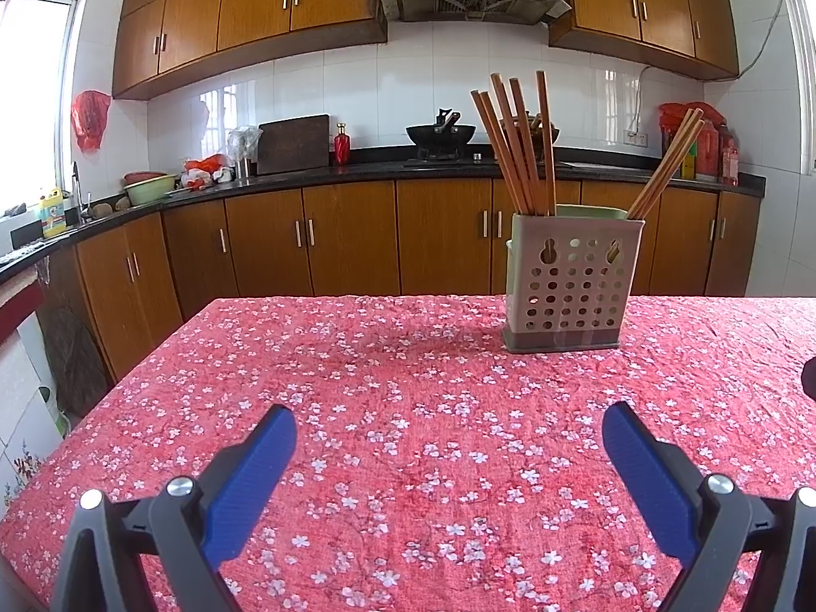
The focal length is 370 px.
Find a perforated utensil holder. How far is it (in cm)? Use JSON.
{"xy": [571, 263], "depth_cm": 34.4}
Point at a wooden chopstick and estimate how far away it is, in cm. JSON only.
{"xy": [483, 105], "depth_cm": 25.9}
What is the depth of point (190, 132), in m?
1.70
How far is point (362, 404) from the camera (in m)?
0.30
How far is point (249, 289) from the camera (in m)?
1.52
